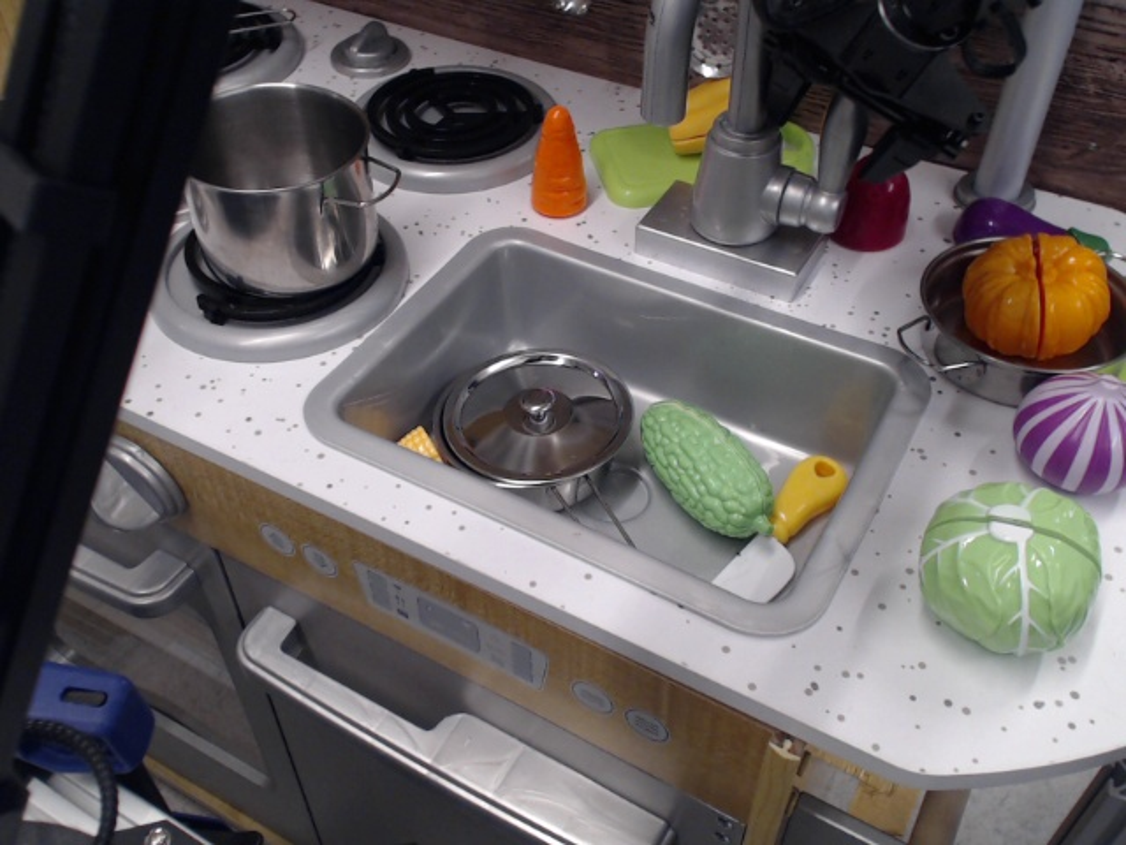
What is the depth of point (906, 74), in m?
0.45
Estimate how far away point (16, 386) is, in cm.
16.6
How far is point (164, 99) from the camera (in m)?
0.16
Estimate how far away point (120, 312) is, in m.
0.17
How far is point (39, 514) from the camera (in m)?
0.18
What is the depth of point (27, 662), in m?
0.20
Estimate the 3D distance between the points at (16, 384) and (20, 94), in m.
0.04
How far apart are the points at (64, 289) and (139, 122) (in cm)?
2.8
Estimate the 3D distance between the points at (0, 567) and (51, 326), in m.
0.04
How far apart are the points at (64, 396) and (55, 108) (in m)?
0.05
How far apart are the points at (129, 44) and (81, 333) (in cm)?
4.6
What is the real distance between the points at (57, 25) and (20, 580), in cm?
9.2
